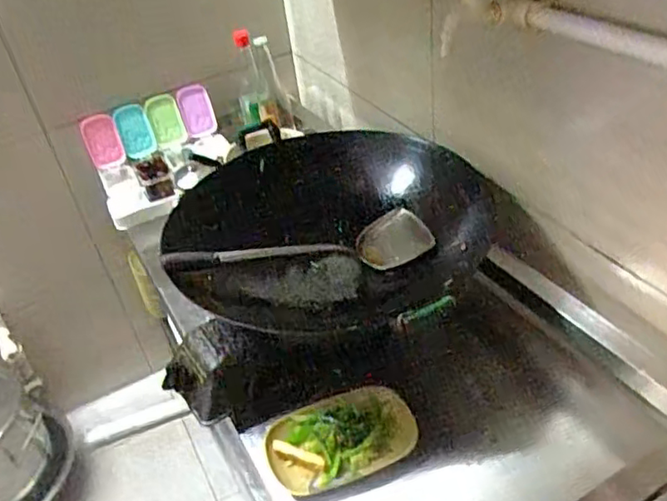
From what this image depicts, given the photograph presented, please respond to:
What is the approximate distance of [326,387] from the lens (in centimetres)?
92.9

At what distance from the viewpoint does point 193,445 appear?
68.04 inches

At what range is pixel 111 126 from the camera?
146.9cm

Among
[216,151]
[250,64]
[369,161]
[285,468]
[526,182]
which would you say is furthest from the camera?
[250,64]

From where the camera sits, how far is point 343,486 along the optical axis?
0.82 metres

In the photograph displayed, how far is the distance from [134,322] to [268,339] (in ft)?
3.60

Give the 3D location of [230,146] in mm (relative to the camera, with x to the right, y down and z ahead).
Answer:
(-231, -233, 1420)

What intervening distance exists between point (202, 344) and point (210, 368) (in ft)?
0.12

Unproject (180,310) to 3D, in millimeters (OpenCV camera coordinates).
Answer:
(-288, 111, 1183)

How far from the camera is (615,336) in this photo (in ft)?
2.88

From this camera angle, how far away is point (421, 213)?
1089 mm

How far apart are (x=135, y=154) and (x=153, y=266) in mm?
334

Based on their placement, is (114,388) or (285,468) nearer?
(285,468)

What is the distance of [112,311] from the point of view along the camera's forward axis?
1.90 m

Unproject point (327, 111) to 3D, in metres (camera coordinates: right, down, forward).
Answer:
(-0.017, -0.378, 1.711)

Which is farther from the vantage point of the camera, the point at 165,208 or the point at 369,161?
the point at 165,208

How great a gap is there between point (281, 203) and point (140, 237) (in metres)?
0.36

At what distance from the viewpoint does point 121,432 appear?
1.84 meters

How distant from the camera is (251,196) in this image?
121.1 cm

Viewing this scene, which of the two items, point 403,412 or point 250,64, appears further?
point 250,64

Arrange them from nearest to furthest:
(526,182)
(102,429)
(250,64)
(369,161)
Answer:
(369,161)
(526,182)
(250,64)
(102,429)

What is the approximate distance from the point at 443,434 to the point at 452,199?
384 millimetres

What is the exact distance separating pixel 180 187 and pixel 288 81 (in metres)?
0.60
